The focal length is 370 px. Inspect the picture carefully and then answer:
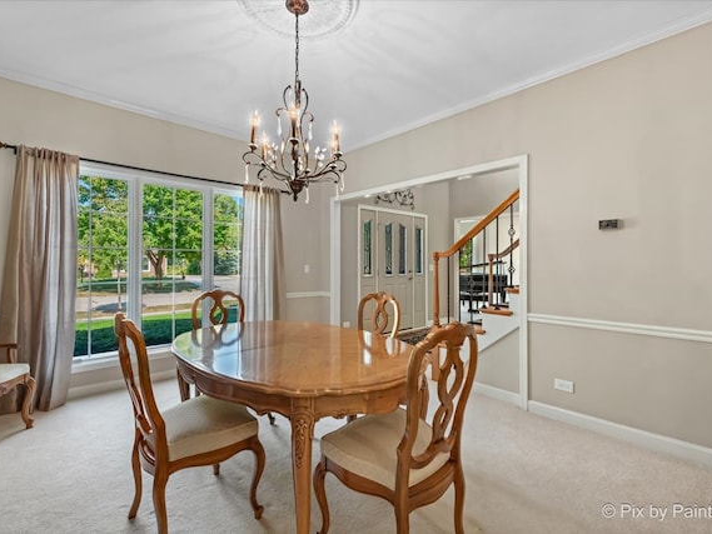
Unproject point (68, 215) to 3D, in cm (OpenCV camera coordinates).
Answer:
(-249, -44, 310)

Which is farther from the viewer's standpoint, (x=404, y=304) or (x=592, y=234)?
(x=404, y=304)

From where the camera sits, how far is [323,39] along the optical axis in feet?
8.23

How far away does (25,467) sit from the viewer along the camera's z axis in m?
2.12

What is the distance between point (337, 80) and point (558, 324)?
271 cm

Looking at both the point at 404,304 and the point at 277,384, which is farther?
the point at 404,304

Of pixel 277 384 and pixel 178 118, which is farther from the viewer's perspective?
pixel 178 118

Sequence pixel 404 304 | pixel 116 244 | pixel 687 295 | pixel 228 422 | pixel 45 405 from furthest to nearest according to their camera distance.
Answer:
pixel 404 304
pixel 116 244
pixel 45 405
pixel 687 295
pixel 228 422

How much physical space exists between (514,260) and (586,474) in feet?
21.7

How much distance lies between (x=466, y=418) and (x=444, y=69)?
2.80m

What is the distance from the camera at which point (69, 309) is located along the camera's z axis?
3108 millimetres

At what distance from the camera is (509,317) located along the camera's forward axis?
3.39 meters

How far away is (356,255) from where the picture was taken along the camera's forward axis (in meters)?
5.71

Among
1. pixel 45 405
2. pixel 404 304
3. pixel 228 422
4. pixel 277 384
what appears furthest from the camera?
pixel 404 304

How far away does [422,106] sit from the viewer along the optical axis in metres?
3.60

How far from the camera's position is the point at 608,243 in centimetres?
272

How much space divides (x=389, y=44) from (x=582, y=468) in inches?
119

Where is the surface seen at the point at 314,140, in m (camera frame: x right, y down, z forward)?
(-0.51, -1.55, 4.48)

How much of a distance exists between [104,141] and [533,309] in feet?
13.6

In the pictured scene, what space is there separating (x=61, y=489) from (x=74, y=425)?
3.00 feet

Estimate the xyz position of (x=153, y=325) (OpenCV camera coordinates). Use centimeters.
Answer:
(-215, 62, 382)

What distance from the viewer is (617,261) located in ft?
8.80

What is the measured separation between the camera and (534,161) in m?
3.10
